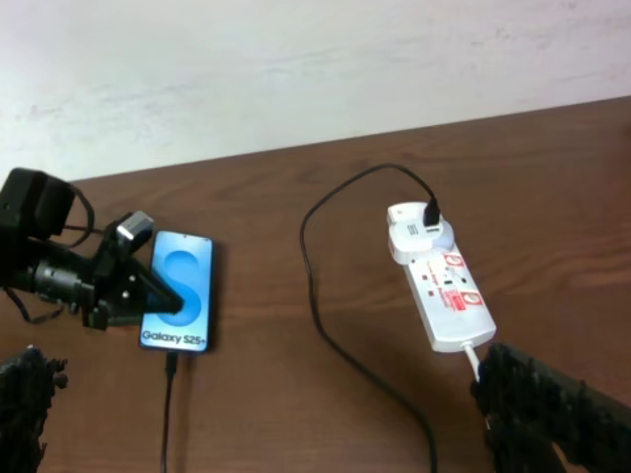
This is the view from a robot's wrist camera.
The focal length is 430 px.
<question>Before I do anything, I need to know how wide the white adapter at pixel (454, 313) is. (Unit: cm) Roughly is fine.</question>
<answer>7 centimeters</answer>
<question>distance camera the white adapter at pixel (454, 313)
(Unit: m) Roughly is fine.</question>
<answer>0.44 meters</answer>
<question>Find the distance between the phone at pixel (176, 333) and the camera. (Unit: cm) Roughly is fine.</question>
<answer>48 centimeters</answer>
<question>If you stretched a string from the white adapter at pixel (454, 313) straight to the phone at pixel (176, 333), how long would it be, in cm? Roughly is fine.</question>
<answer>30 centimeters</answer>
